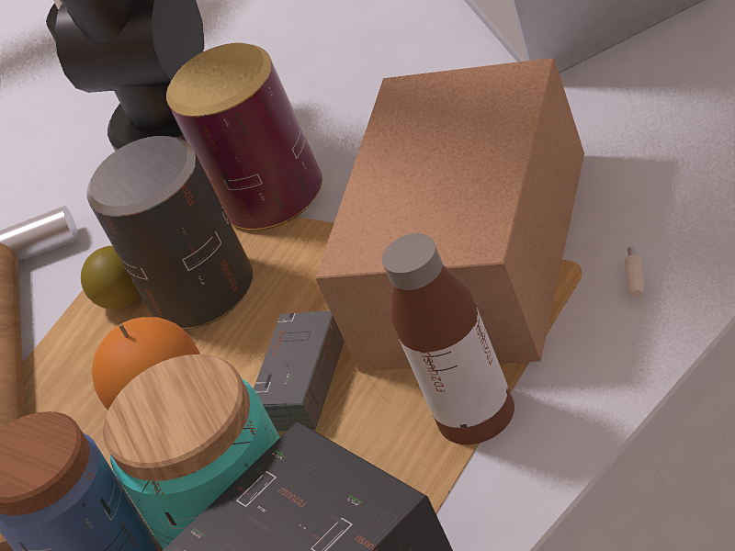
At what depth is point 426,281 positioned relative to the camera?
956 mm

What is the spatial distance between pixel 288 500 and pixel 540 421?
6.44 inches

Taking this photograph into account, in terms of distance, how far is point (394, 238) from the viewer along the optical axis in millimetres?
1051

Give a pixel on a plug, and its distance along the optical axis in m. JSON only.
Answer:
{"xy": [634, 273], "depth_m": 1.072}

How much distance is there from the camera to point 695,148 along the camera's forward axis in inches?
45.35

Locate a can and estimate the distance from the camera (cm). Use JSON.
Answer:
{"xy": [170, 230], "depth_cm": 112.3}

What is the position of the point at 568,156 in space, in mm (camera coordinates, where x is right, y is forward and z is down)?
(127, 1144, -75)

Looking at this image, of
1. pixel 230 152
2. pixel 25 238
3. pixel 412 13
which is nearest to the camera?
pixel 230 152

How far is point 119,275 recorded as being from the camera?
1.192 m

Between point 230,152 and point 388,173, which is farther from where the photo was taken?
point 230,152

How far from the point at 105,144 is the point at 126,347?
1.060ft

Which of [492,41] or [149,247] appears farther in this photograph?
[492,41]

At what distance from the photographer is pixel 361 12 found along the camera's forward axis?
1.393m

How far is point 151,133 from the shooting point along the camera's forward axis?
1.300 metres

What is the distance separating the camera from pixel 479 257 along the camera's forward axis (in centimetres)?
101.5

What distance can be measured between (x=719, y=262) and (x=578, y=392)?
12.2 cm

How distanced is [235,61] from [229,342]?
0.187 metres

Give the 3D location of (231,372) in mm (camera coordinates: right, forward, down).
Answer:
(-75, 993, 53)

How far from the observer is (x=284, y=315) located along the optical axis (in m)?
1.124
